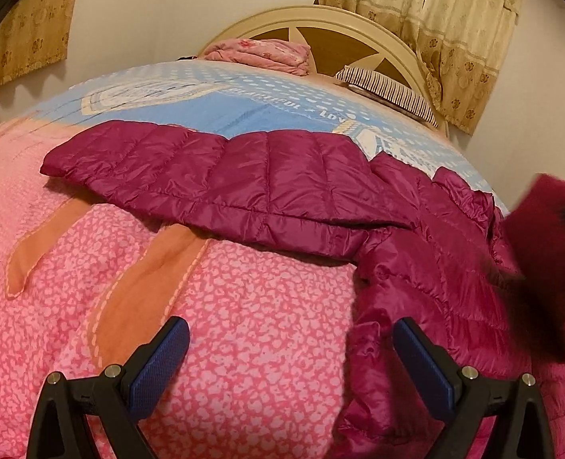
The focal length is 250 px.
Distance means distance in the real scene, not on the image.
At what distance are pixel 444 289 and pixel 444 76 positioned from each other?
179.8cm

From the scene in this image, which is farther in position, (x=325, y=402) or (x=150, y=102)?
(x=150, y=102)

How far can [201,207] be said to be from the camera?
0.16 metres

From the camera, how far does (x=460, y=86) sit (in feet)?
3.77

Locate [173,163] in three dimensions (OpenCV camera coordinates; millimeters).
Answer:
(-94, -58, 193)

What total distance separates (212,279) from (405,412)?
121 millimetres

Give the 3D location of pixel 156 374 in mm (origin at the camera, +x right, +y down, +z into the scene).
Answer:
(-46, 51, 68)

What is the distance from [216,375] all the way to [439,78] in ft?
6.34

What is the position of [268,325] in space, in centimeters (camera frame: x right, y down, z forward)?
(-0.7, 4.9, 11.9)

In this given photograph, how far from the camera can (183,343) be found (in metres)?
0.09

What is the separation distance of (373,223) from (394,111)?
1.26 meters

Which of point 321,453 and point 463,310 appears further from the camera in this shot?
point 463,310

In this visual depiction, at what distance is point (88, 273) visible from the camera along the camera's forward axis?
0.11 meters

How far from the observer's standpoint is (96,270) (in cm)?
11.4

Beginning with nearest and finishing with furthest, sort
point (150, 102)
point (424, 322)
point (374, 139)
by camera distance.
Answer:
point (424, 322)
point (150, 102)
point (374, 139)

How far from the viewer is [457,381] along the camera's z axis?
0.05 m

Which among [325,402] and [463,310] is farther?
[463,310]

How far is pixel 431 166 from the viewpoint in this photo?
0.48 meters

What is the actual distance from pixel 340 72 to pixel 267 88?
0.81m

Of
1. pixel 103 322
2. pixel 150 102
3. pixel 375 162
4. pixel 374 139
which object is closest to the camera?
pixel 103 322

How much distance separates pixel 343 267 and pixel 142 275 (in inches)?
5.08

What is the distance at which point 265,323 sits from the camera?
120 mm

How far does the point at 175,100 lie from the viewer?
36.8 centimetres
